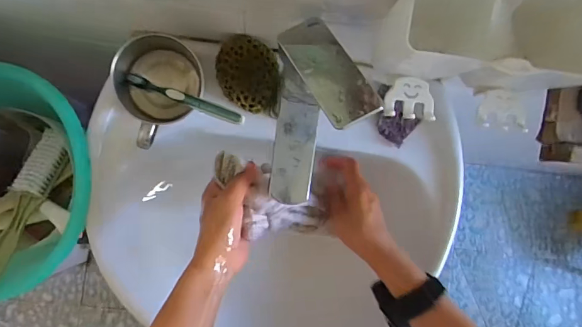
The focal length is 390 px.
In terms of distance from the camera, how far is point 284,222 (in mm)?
460

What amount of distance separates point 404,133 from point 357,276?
0.675 ft

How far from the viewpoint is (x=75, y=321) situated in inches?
45.13

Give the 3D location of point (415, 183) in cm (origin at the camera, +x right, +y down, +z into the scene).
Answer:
(16.6, 2.8, 52.7)

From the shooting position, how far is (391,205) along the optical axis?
20.69 inches

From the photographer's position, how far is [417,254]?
51.9 cm

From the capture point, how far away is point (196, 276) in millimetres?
355

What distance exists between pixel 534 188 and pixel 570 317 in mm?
447

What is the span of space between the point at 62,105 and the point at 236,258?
29.1cm

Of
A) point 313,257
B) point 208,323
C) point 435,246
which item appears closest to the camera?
point 208,323

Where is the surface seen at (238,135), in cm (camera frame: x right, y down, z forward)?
(-6.9, -3.6, 50.6)

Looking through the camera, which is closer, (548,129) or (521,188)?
(548,129)

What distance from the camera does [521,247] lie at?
1.357 m

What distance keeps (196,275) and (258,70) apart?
248 mm

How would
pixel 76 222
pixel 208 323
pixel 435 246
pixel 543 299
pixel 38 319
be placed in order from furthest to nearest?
pixel 543 299
pixel 38 319
pixel 435 246
pixel 76 222
pixel 208 323

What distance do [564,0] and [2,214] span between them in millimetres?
660

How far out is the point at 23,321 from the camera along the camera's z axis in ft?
3.724

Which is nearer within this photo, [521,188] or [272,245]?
[272,245]

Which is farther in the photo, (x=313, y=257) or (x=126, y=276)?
(x=313, y=257)

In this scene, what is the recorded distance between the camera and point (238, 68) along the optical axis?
466 mm

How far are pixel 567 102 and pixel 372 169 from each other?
8.88 inches

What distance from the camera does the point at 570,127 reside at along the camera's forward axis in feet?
1.205

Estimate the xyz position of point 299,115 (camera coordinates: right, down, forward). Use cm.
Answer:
(0.8, -4.9, 39.6)
